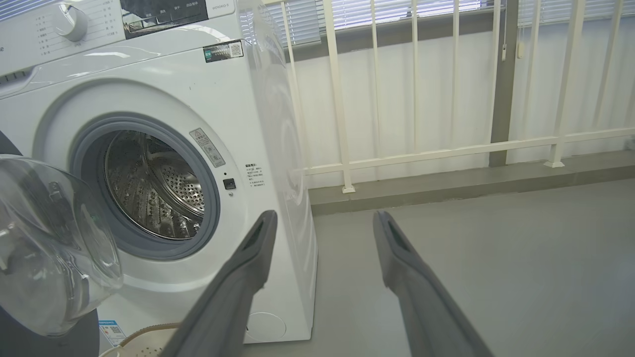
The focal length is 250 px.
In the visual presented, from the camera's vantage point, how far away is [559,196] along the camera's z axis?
1.07 meters

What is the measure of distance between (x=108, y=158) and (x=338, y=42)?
1.03m

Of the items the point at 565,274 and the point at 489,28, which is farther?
the point at 489,28

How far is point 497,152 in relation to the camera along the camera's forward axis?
1346 millimetres

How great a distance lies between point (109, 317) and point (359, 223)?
0.92 m

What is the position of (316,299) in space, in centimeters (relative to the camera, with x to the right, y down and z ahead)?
(0.6, 36.8, 75.6)

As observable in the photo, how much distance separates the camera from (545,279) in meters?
0.67

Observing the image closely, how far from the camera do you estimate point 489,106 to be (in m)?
1.20

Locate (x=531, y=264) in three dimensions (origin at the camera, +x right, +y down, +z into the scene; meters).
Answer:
(0.668, 0.262, 0.732)

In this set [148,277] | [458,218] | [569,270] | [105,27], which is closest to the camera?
[105,27]

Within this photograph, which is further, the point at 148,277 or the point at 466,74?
the point at 466,74

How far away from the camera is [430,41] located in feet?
3.70

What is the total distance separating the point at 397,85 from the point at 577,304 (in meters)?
1.02

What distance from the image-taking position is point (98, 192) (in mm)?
527

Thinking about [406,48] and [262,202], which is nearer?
[262,202]

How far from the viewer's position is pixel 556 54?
3.475 ft

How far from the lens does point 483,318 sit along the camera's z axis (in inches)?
23.72

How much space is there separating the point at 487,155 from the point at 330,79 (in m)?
0.98

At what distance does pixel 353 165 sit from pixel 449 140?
505mm

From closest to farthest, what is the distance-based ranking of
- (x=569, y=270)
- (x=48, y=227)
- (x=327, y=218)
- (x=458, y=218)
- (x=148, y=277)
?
(x=48, y=227), (x=148, y=277), (x=569, y=270), (x=458, y=218), (x=327, y=218)

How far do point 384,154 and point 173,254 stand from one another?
1070 mm

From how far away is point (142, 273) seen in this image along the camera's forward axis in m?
0.57

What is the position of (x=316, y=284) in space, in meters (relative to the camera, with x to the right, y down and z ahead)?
(0.006, 0.347, 0.811)
